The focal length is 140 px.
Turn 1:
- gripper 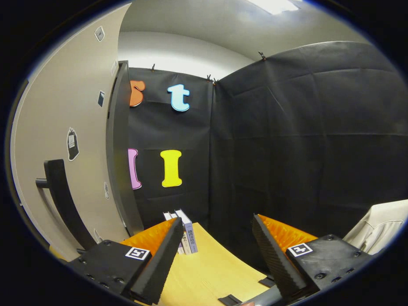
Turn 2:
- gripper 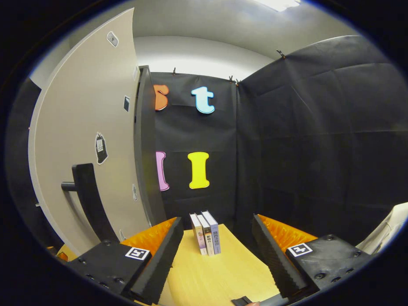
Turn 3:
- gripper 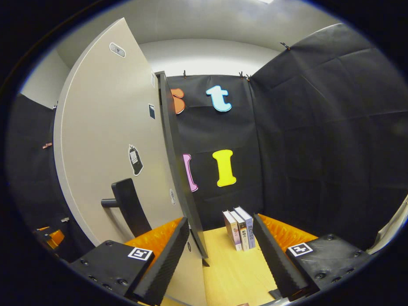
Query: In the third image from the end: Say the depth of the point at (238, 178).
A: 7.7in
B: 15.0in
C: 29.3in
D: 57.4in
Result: C
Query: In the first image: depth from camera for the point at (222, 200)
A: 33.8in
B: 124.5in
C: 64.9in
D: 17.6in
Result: A
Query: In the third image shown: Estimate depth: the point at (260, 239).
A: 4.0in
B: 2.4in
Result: A
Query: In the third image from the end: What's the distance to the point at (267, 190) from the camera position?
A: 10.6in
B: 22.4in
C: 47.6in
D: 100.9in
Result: B
